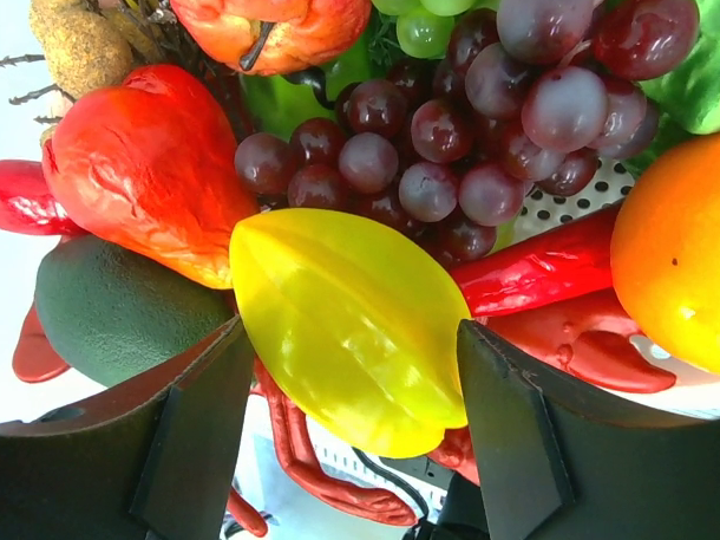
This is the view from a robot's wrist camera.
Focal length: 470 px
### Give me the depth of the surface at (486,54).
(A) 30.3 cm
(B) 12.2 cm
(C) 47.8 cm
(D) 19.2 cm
(B) 12.2 cm

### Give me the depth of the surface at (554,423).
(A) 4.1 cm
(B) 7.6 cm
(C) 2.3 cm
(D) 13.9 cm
(B) 7.6 cm

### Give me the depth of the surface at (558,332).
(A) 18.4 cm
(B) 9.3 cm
(A) 18.4 cm

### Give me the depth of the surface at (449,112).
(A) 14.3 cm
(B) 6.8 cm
(A) 14.3 cm

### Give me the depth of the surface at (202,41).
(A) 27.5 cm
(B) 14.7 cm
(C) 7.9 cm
(B) 14.7 cm

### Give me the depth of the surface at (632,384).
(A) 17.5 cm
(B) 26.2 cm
(A) 17.5 cm

